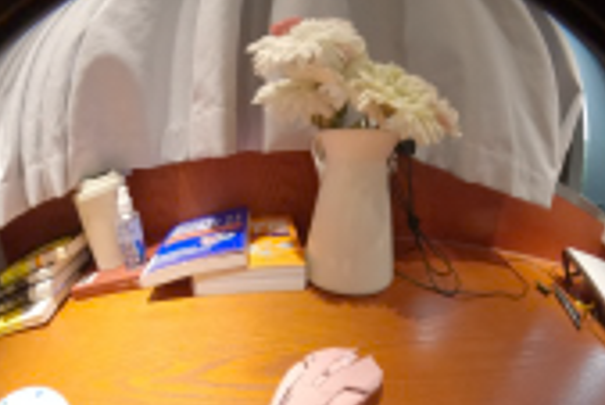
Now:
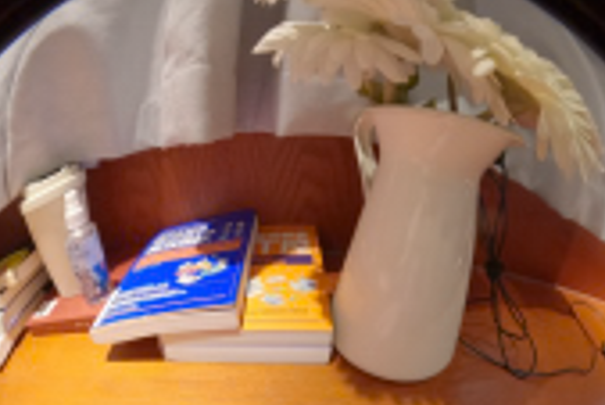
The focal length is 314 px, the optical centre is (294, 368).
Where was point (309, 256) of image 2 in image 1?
[287, 231]
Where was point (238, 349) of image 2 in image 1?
[245, 282]
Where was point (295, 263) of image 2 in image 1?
[278, 235]
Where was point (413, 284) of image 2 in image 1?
[351, 228]
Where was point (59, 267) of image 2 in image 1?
[102, 246]
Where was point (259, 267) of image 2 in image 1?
[254, 238]
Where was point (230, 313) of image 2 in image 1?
[242, 256]
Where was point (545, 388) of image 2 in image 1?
[472, 303]
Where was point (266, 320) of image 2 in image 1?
[263, 262]
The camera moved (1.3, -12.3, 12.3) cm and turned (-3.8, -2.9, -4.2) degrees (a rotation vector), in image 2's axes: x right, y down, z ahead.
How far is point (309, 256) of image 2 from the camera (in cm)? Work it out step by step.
In image 1: (287, 231)
Lens distortion: too large to triangulate
Depth by eye ≈ 32.7 cm
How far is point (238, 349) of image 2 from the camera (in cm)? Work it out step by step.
In image 1: (245, 282)
Lens distortion: small
Without the rotation = (245, 282) rotated by (3.8, 2.9, 4.2) degrees = (268, 257)
Parallax in y = 257 - 349 = -92 px
Pixels from centre = 257 - 368 = -111 px
Depth = (focal length * move down - pixels from centre * move ahead) / parallax = (314 * (-12.3) - (-111) * 12.3) / (-92) = (-3862.2 - (-1365.3)) / (-92) = -2496.9 / (-92) = 27.1 cm
